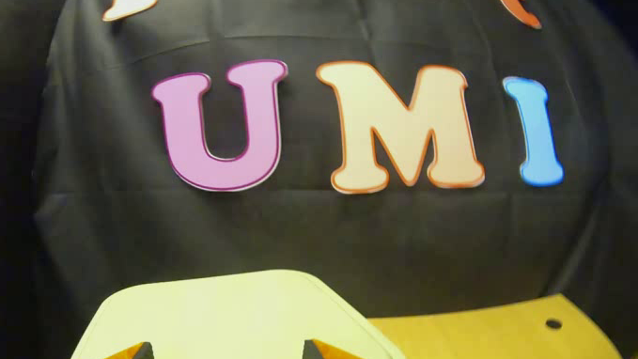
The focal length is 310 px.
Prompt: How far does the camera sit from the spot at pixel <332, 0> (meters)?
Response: 0.582 m

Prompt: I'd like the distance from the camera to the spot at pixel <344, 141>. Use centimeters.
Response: 58.2 cm

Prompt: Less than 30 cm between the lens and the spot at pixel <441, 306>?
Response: nope

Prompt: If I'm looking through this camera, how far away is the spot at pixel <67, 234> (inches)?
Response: 20.9 in

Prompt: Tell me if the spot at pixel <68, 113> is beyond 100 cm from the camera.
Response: nope

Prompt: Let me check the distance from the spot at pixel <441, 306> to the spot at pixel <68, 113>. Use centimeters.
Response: 109.2 cm

